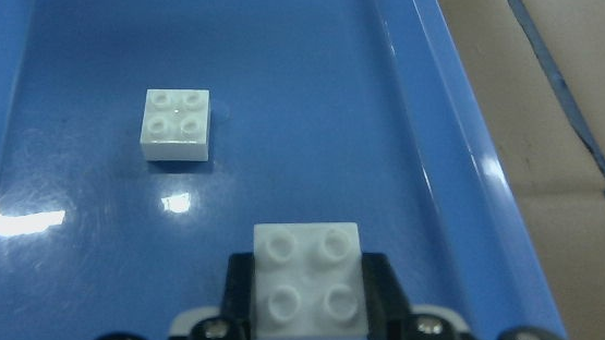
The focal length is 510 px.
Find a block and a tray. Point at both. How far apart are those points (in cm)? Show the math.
Block: pixel (174, 134), depth ≈ 23.8 cm
Tray: pixel (61, 241), depth ≈ 22.8 cm
Gap in the image plane ≈ 6.8 cm
Depth gap = 23.8 - 22.8 = 1.0 cm
Distance = √(gap in the image plane² + depth gap²) = √(6.8² + 1.0²) = 6.9 cm
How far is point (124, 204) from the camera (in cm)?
23.9
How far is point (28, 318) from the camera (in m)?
0.210
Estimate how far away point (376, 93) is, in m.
0.283
